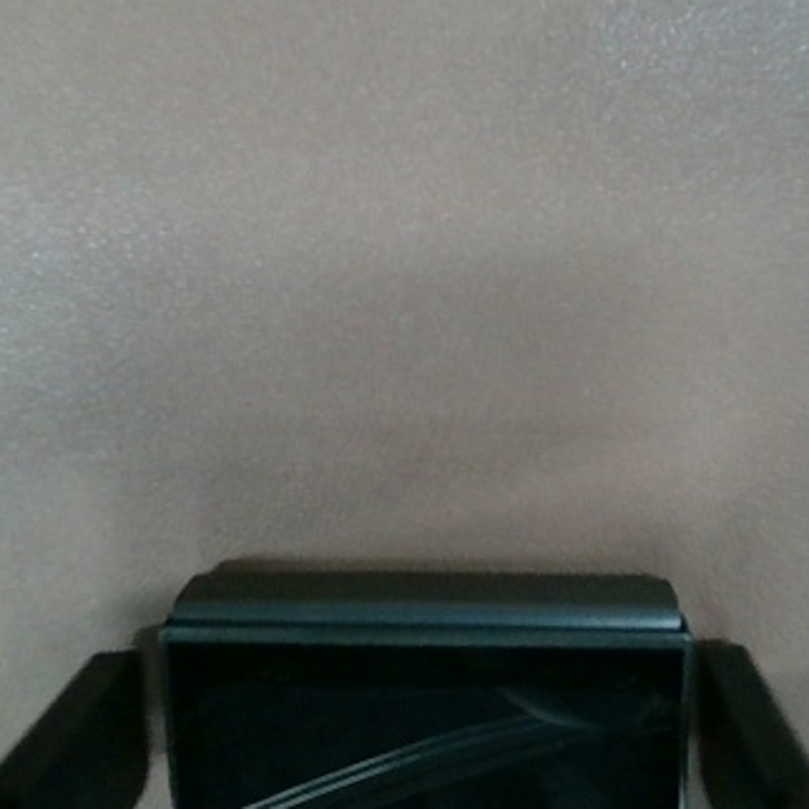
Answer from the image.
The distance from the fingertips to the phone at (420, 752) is 0.034 m.
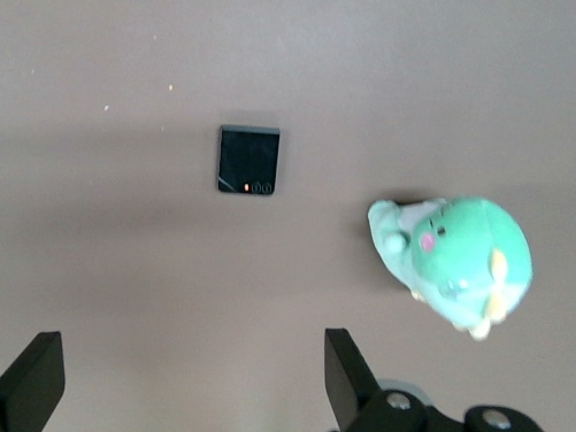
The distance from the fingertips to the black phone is 0.393 m.
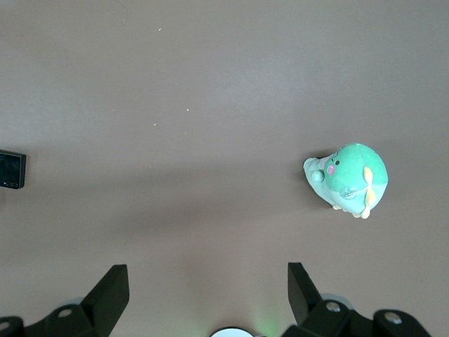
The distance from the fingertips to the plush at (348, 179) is 0.371 m.
